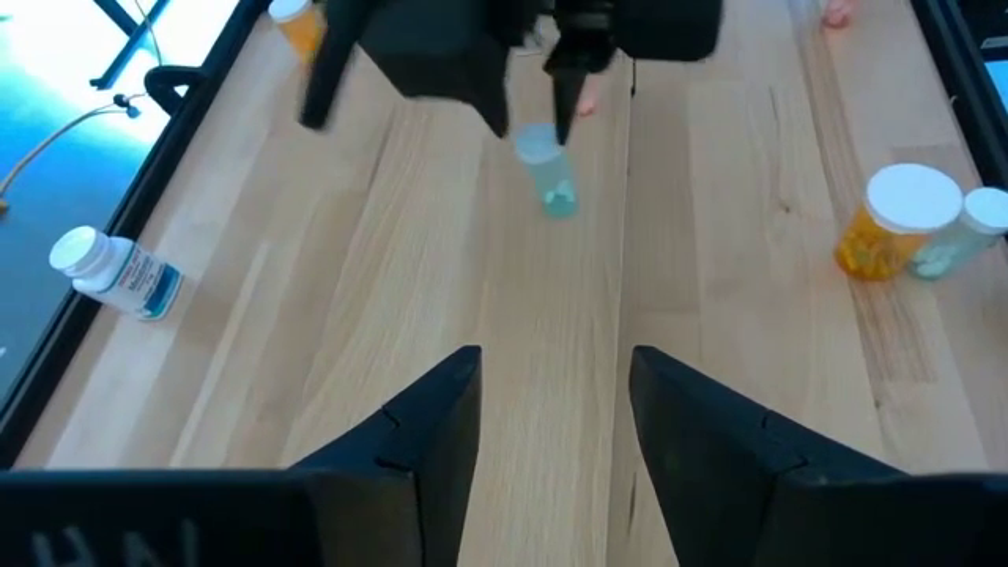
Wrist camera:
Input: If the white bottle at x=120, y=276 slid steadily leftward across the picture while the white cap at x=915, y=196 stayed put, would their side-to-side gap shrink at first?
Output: no
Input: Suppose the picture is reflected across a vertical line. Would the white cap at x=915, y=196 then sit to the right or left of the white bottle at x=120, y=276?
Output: left
